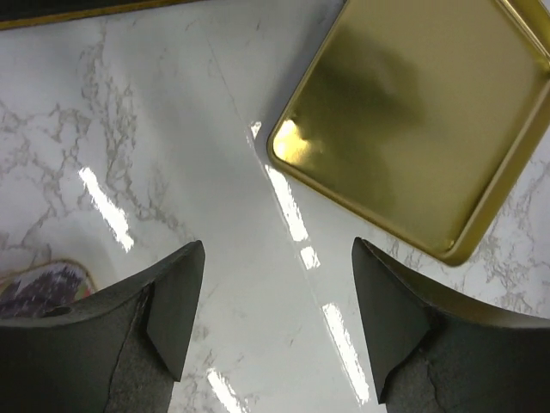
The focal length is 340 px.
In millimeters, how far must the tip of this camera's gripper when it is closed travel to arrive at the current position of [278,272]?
78

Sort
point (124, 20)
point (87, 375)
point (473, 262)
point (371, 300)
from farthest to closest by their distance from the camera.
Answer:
1. point (473, 262)
2. point (124, 20)
3. point (371, 300)
4. point (87, 375)

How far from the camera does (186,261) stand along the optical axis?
0.123m

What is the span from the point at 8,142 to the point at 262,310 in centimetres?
17.1

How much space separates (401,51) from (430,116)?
1.88 inches

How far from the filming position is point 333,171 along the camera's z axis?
8.48 inches

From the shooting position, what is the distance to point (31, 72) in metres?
0.159

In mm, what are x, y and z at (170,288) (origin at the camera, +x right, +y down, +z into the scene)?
(-35, 26, 107)

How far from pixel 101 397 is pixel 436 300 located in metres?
0.078

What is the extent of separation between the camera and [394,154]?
0.226 metres

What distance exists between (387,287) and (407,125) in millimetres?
155

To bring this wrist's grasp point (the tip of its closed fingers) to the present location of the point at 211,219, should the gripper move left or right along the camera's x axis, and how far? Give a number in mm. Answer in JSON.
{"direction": "left", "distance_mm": 39}

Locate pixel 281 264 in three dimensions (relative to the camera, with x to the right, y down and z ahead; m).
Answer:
(0.001, 0.037, 0.223)

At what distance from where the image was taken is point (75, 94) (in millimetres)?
166

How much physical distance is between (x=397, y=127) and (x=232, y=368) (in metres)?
0.199

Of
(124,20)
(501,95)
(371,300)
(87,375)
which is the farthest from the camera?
(501,95)

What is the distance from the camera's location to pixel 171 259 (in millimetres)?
118

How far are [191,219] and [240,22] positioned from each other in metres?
0.112

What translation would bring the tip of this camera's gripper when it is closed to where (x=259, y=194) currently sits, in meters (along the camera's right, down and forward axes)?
(-0.011, -0.027, 0.057)

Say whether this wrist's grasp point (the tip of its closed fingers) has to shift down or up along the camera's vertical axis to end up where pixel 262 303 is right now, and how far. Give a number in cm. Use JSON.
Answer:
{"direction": "down", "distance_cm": 4.5}

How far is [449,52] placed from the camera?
0.219m

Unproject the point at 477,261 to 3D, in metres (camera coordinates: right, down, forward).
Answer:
(0.163, 0.045, 0.275)

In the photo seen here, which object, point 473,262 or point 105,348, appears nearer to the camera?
point 105,348

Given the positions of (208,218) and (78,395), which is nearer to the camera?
(78,395)

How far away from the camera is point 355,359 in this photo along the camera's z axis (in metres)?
0.263

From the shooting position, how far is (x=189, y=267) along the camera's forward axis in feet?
0.421

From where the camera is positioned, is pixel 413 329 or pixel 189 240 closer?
pixel 413 329
